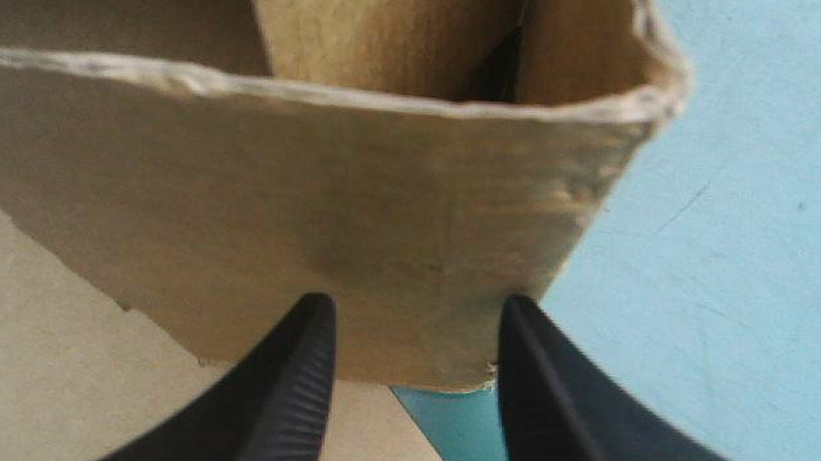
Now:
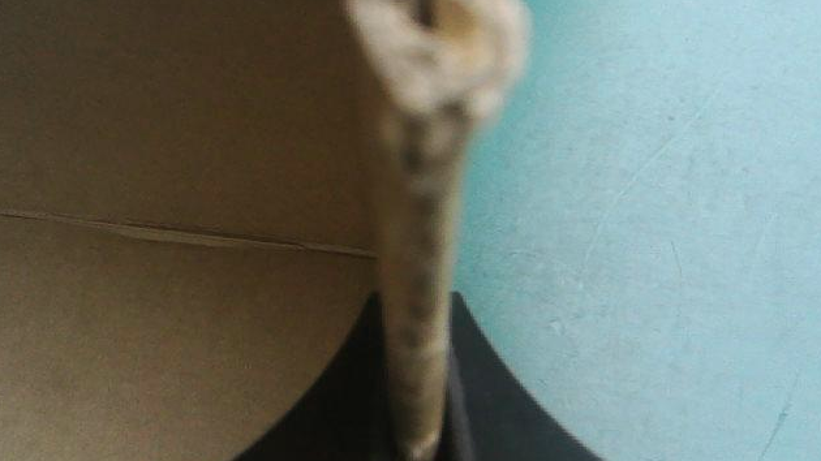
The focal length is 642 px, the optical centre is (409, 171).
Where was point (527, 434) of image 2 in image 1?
on the gripper
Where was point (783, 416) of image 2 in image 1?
[689, 207]
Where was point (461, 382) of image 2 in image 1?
on the gripper
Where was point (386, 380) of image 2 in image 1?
on the gripper
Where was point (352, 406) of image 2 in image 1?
on the gripper
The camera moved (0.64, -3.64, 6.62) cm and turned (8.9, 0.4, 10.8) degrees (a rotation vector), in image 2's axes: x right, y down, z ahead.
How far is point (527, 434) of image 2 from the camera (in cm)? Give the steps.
Same point in image 1: it moves with the camera, so can't triangulate
Depth by eye ≈ 7.5 cm
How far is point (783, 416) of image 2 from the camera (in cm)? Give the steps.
Same point in image 1: (689, 207)
Lens distortion: small
With the camera's turn undone = (689, 207) rotated by (-8.9, -0.4, -10.8) degrees = (699, 254)
Shift in y = 254 - 416 = -162 px
Pixels from centre = 254 - 171 = 83 px
Depth = (focal length · move down - pixels from centre · move ahead) / shift = (642 · (-3.64) - 83 · 6.62) / (-162) = (-2336.88 - 549.46) / (-162) = -2886.34 / (-162) = 17.8 cm
